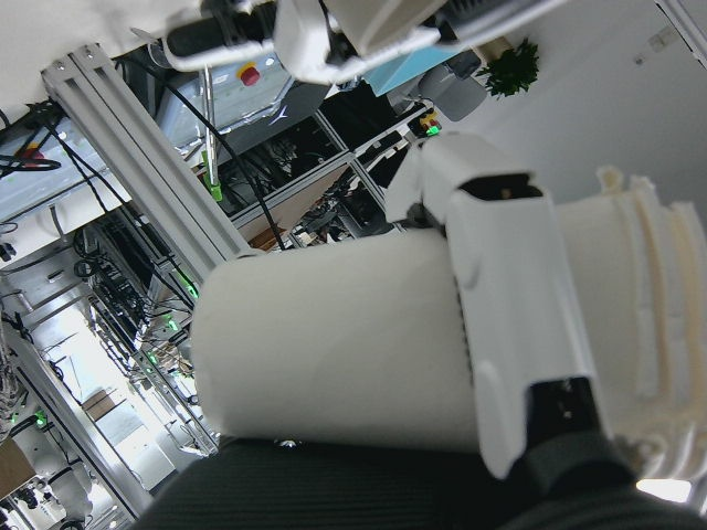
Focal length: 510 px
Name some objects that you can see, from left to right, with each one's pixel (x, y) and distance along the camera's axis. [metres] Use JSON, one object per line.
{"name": "red emergency stop button", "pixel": [32, 151], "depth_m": 0.670}
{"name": "red emergency stop button", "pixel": [250, 75], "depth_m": 0.873}

